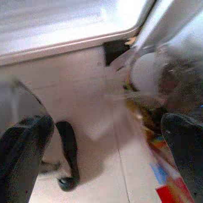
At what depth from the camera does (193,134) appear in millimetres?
75

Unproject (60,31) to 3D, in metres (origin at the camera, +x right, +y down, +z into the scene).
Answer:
(-0.104, -0.179, 0.433)

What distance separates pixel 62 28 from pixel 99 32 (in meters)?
0.095

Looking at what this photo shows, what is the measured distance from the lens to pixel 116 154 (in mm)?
544

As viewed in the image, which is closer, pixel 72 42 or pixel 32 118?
pixel 32 118

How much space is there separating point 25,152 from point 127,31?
434 mm

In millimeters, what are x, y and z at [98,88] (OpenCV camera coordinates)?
(-9, -40, 556)

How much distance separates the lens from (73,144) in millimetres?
531

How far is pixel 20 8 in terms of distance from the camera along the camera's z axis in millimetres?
424

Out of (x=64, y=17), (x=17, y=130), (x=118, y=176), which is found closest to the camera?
(x=17, y=130)

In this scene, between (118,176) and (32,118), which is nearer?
(32,118)

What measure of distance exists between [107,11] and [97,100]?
25.9 cm

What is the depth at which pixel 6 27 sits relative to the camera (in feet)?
1.405

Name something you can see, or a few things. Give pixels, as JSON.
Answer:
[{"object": "floor", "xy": [91, 101]}]

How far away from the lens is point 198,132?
0.073 meters

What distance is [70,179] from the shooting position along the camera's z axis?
1.674ft

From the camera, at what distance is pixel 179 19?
0.265 metres

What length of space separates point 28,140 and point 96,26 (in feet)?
1.378
